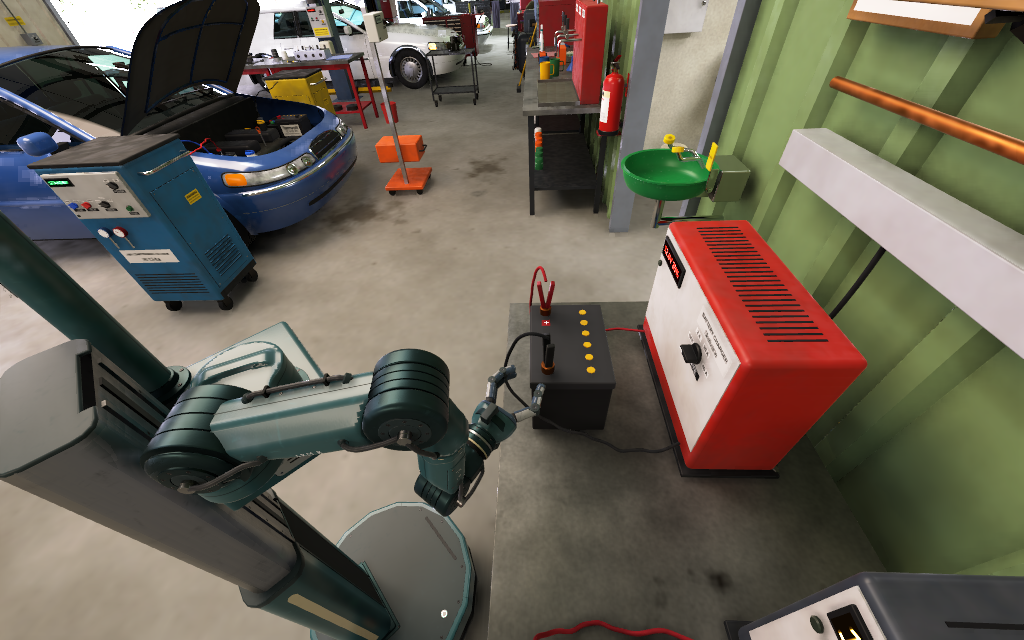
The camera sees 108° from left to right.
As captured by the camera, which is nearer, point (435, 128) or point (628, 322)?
point (628, 322)

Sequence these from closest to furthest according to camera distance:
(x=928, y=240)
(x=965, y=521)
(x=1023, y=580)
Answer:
(x=1023, y=580)
(x=928, y=240)
(x=965, y=521)

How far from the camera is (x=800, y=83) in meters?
0.973

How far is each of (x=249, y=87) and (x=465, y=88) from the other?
19.418 ft

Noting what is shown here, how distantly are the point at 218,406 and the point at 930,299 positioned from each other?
1.097m

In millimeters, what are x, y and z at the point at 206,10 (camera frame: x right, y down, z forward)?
(-2250, -2280, 2760)

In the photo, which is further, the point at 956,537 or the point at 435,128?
the point at 435,128

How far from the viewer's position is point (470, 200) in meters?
3.845

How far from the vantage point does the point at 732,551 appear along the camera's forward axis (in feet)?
2.279

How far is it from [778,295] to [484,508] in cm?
142.7

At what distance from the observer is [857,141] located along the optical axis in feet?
2.635

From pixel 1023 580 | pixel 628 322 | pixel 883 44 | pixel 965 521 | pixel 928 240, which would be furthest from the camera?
pixel 628 322

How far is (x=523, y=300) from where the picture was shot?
2.644 metres

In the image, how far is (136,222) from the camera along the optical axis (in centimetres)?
220.9

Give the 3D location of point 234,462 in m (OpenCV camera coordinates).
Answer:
(-0.302, 0.155, 0.408)

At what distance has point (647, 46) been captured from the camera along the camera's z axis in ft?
7.702

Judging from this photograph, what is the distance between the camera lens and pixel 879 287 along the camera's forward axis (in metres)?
0.755

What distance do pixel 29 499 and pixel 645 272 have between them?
364.2 cm

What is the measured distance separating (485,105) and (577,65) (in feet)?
12.960

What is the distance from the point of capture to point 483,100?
6.794 meters

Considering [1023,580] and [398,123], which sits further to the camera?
[398,123]

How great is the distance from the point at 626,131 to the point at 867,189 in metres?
2.322

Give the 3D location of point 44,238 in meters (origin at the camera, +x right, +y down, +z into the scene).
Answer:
(-3.980, -0.694, 3.190)
